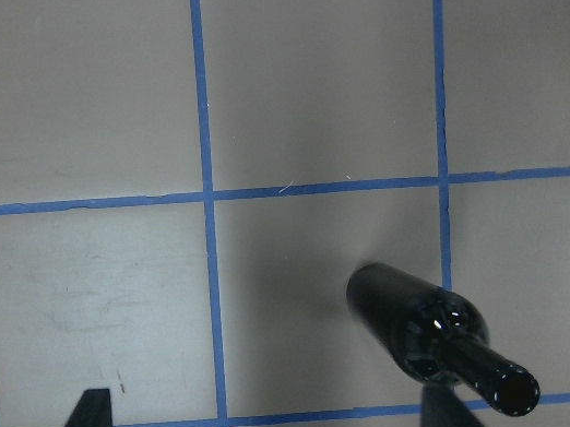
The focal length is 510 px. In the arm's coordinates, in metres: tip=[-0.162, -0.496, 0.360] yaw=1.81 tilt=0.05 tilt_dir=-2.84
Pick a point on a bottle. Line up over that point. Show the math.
Bottle: at (430, 329)
Spot straight below the gripper: (237, 254)
Gap right in the image ≈ 0.132 m
Gap up in the image ≈ -0.033 m
Image right, in the arm's axes = (cos(yaw), sin(yaw)) = (cos(1.81), sin(1.81)) = (-0.237, 0.972)
Image up, in the arm's axes = (-sin(yaw), cos(yaw)) = (-0.972, -0.237)
Move = gap right · image right + gap up · image up = 0.132 · (-0.237, 0.972) + (-0.033) · (-0.972, -0.237) = (0.001, 0.136) m
Goal = tip + move = (-0.162, -0.496) + (0.001, 0.136) = (-0.161, -0.360) m
Distance to move = √(0.001² + 0.136²) = 0.136 m
Lined up already (within 0.02 m)? 0.136 ≥ 0.02, so no
